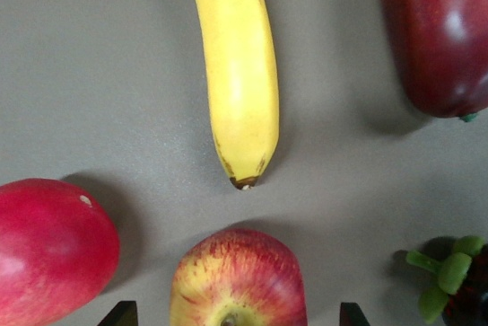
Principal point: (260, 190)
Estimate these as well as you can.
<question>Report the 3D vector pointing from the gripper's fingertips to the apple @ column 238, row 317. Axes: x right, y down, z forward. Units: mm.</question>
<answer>(0, -5, -8)</answer>
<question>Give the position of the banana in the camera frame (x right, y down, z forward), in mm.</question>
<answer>(-14, -87, 160)</answer>
